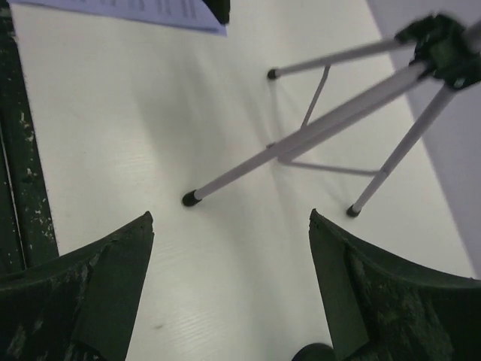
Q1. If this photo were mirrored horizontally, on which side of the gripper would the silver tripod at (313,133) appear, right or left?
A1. left

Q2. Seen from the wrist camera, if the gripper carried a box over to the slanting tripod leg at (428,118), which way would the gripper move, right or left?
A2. right

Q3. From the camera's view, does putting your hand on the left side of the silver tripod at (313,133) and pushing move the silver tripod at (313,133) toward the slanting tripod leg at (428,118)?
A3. yes

